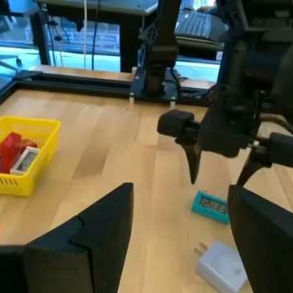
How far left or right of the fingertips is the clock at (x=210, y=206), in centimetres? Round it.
8 cm to the right
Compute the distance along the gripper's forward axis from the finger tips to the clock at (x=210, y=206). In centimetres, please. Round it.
about 26 cm
